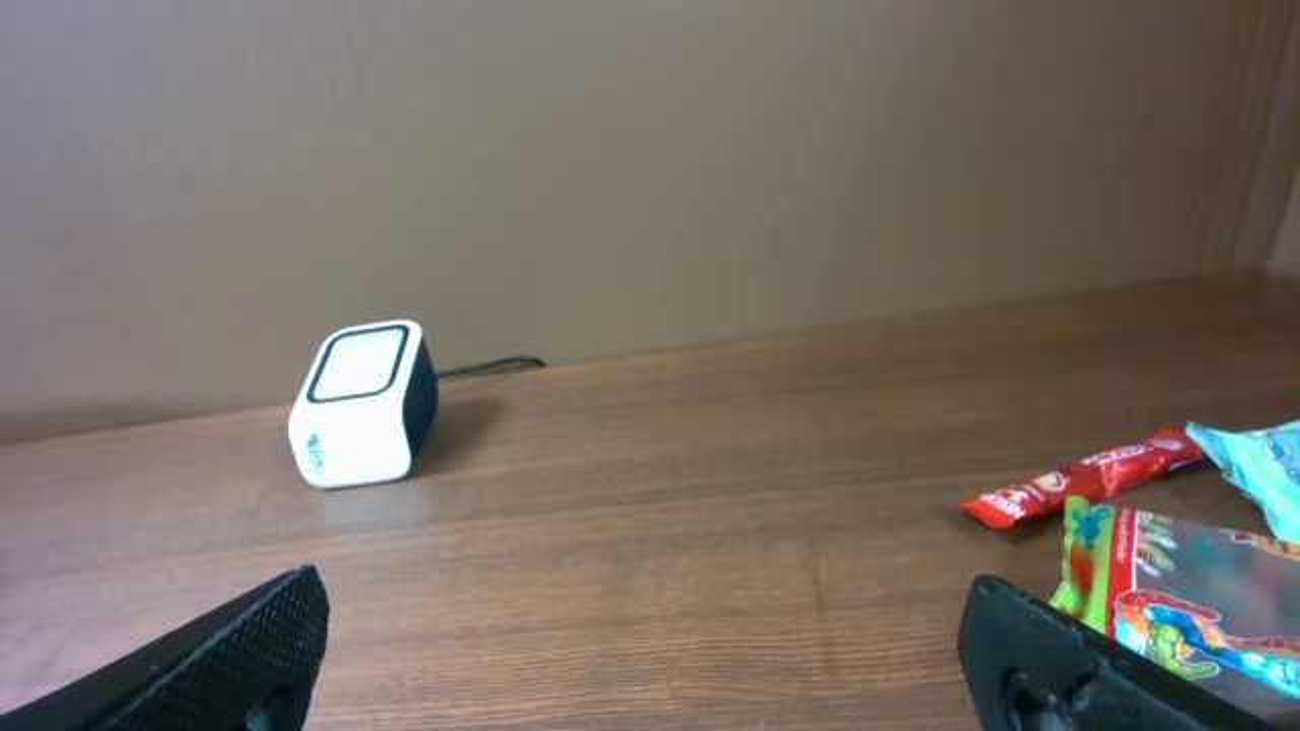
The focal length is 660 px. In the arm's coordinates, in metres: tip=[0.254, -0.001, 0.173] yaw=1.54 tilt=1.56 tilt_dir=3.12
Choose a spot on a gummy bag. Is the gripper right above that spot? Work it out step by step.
Gummy bag: at (1177, 589)
Spot straight below the gripper: below the picture
Gap right in the picture ≈ 0.196 m
Gap up in the picture ≈ 0.134 m
Picture right, in the arm's axes = (cos(yaw), sin(yaw)) = (cos(1.54), sin(1.54)) = (0.031, 1.000)
Picture up, in the arm's axes = (-sin(yaw), cos(yaw)) = (-1.000, 0.031)
Move = gap right * picture right + gap up * picture up = 0.196 * (0.031, 1.000) + 0.134 * (-1.000, 0.031) = (-0.128, 0.200) m
Goal = tip + move = (0.254, -0.001) + (-0.128, 0.200) = (0.126, 0.199) m
Length of the move = sqrt((-0.128)^2 + 0.200^2) = 0.237 m
Lined up (within 0.02 m)? 0.237 >= 0.02, so no
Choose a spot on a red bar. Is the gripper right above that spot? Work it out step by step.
Red bar: at (1089, 482)
Spot straight below the gripper: below the picture
Gap right in the picture ≈ 0.221 m
Gap up in the picture ≈ 0.232 m
Picture right, in the arm's axes = (cos(yaw), sin(yaw)) = (cos(1.54), sin(1.54)) = (0.031, 1.000)
Picture up, in the arm's axes = (-sin(yaw), cos(yaw)) = (-1.000, 0.031)
Move = gap right * picture right + gap up * picture up = 0.221 * (0.031, 1.000) + 0.232 * (-1.000, 0.031) = (-0.225, 0.228) m
Goal = tip + move = (0.254, -0.001) + (-0.225, 0.228) = (0.029, 0.227) m
Length of the move = sqrt((-0.225)^2 + 0.228^2) = 0.320 m
Lined up (within 0.02 m)? 0.320 >= 0.02, so no
